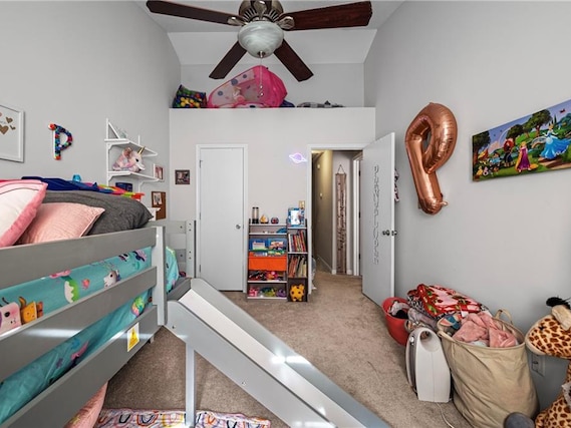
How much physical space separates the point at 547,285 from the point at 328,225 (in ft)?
12.2

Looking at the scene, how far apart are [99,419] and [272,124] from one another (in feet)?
10.5

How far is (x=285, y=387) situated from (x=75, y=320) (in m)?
0.74

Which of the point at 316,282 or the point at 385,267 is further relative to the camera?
the point at 316,282

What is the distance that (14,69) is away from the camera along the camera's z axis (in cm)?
136

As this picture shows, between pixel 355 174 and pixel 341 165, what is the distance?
0.40 m

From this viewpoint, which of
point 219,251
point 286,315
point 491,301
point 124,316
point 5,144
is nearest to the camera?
point 124,316

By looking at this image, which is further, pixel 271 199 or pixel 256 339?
pixel 271 199

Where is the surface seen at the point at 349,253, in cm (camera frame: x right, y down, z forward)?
(108, 67, 450)

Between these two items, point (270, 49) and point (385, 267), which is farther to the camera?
point (385, 267)

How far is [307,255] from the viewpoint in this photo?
3.30 meters

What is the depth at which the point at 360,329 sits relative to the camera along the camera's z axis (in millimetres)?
2443

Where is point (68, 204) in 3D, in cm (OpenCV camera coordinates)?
(-67, -3, 77)

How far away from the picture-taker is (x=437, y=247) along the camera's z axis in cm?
222

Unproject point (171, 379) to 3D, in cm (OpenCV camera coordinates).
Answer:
(-77, 111, 171)

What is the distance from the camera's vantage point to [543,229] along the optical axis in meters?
1.41

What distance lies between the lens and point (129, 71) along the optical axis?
7.99 ft

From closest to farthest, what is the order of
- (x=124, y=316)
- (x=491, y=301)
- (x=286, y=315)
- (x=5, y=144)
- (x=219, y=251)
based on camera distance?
(x=124, y=316)
(x=5, y=144)
(x=491, y=301)
(x=286, y=315)
(x=219, y=251)

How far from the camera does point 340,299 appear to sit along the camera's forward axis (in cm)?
324

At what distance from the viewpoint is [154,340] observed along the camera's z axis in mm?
2148

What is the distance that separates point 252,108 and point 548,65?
9.16ft

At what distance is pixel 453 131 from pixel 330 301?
2.16 metres

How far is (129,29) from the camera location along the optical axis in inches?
95.1
